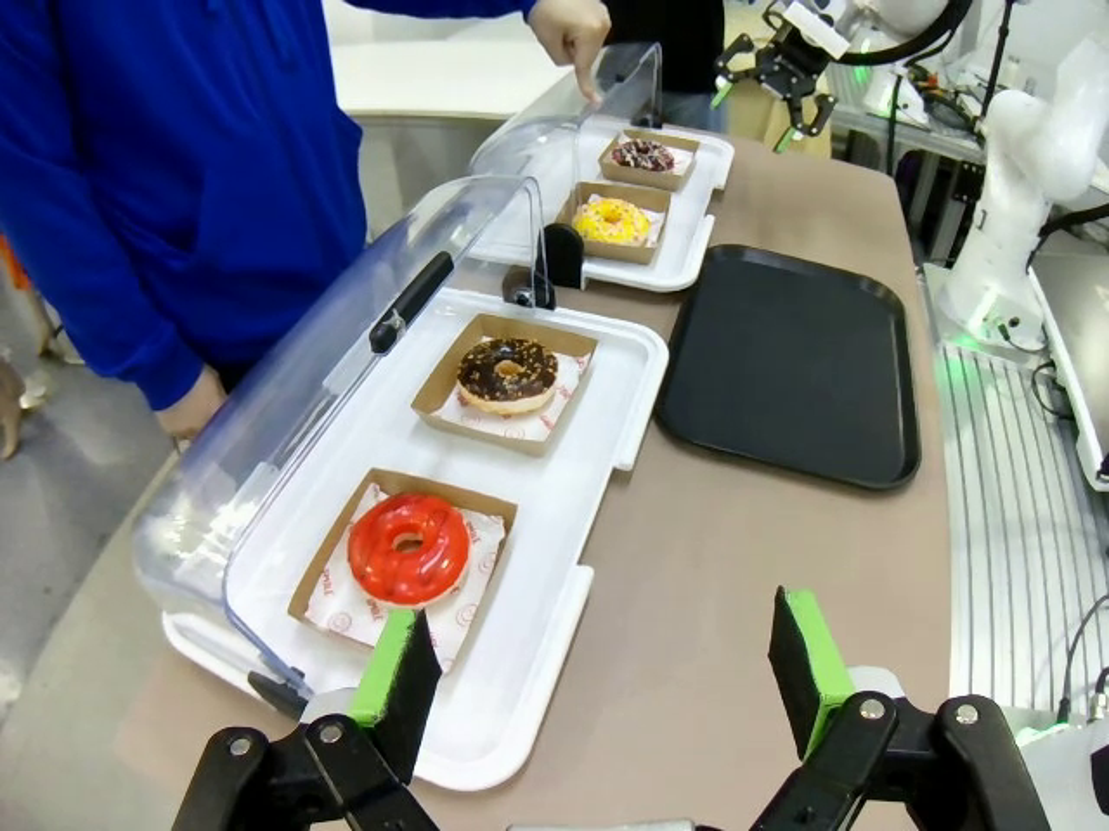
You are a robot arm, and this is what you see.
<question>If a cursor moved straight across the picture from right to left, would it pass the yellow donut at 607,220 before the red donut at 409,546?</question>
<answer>yes</answer>
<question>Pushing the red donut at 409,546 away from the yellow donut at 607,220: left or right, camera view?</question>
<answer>left</answer>
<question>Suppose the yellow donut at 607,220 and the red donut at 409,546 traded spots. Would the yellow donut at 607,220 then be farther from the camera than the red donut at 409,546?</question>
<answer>no</answer>
